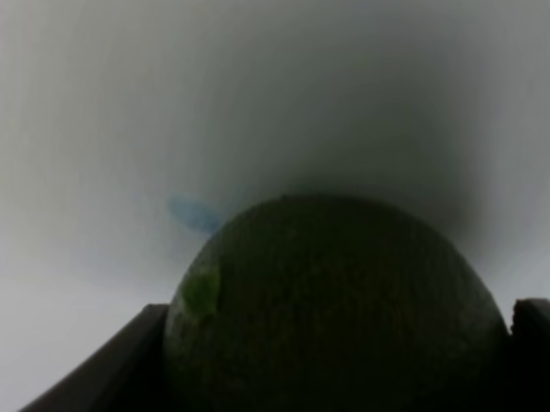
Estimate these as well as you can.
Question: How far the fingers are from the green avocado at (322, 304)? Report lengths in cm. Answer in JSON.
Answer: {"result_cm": 3.3}

